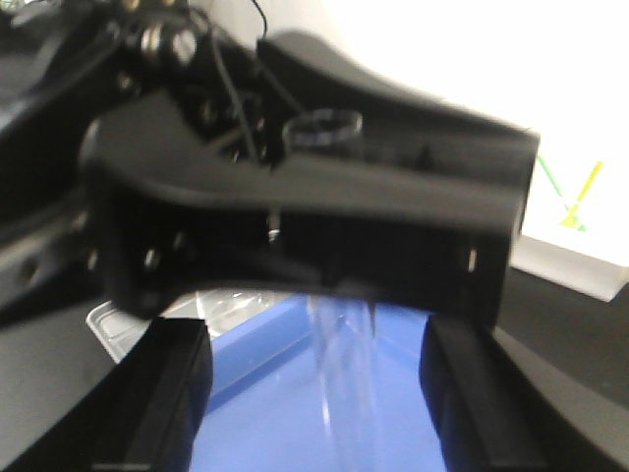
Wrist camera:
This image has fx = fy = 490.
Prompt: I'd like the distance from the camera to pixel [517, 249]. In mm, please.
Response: 484 millimeters

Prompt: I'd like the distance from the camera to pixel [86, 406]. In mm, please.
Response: 80 millimeters

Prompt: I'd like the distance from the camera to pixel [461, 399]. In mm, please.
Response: 81 millimeters

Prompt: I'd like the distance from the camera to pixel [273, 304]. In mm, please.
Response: 415 millimeters

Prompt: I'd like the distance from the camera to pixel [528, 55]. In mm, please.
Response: 625 millimeters

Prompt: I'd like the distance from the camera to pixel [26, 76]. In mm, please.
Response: 98 millimeters

